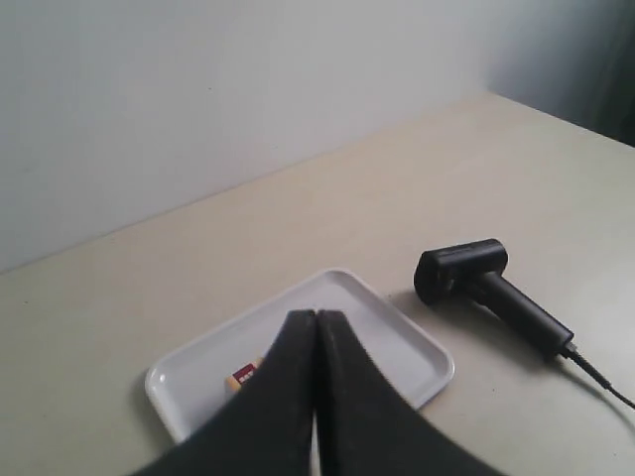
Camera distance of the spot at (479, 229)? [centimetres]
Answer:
66.8 centimeters.
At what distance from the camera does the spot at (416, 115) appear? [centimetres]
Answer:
94.0 centimeters.
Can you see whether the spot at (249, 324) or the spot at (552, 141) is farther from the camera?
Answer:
The spot at (552, 141).
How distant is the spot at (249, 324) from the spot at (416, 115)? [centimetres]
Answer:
57.9 centimeters.
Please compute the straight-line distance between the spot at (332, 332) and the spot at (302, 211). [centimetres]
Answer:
60.0 centimeters.
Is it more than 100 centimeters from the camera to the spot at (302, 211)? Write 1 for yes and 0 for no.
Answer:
0
